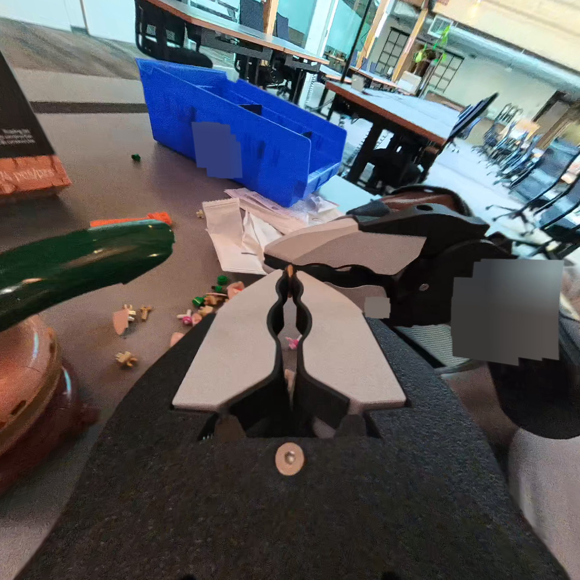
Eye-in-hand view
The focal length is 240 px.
From where the picture was taken, the point at <174, 219> is about 29 cm away.
The z-distance from the camera to the point at <431, 312> is 17 cm.
Relative to the camera, the point at <533, 132> sits at a depth of 491 cm.
